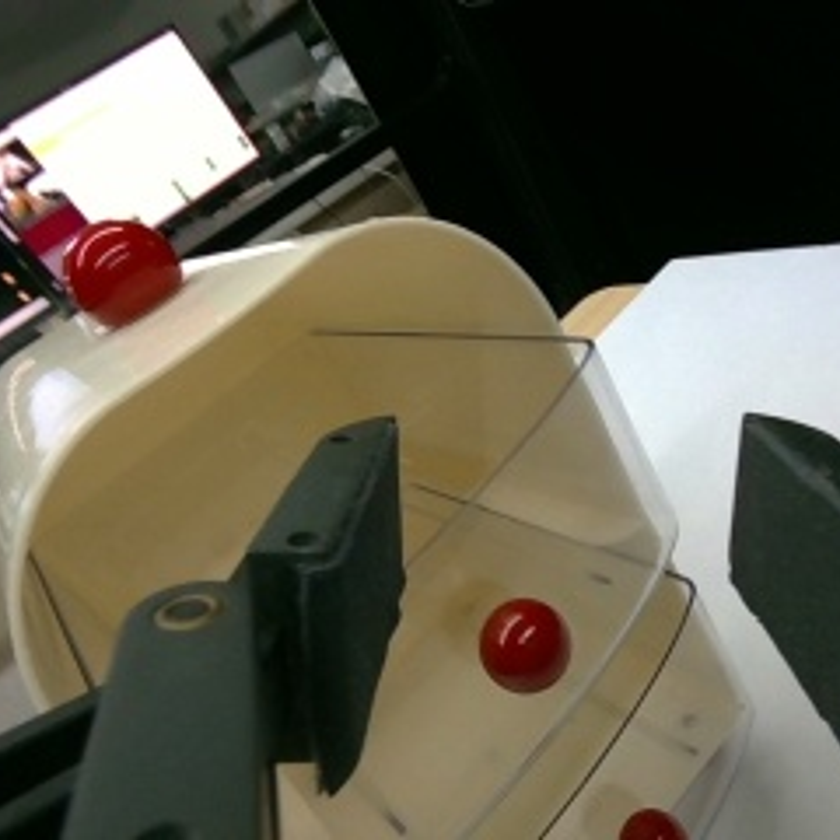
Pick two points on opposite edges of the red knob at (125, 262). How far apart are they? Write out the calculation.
True size ≈ 2.4 cm
Edges: (76, 296), (163, 237)
Apparent size = √((163 − 76)² + (296 − 237)²) = 105 px
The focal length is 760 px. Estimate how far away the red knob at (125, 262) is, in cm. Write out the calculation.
Depth = focal length × true size ÷ apparent size = 760 × 2.4 ÷ 105 = 17.4 cm
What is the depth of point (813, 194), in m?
1.006
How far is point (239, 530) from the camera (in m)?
0.287
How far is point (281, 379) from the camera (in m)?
0.276
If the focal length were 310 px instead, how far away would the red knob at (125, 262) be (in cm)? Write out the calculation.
Depth = focal length × true size ÷ apparent size = 310 × 2.4 ÷ 105 = 7.1 cm
